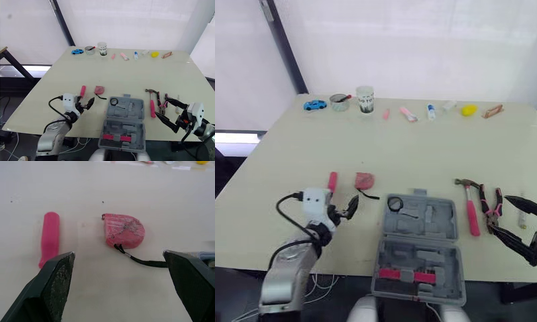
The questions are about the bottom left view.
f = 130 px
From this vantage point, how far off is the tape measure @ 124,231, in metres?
I'd estimate 0.174 m.

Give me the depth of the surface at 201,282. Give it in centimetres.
I'd estimate 6.3 cm.

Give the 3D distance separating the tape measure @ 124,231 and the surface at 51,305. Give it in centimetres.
I'd say 13.0 cm.

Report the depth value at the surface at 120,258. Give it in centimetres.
Close to 16.2 cm.

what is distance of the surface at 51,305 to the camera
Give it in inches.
Its depth is about 2.4 in.

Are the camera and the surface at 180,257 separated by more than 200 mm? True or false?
false

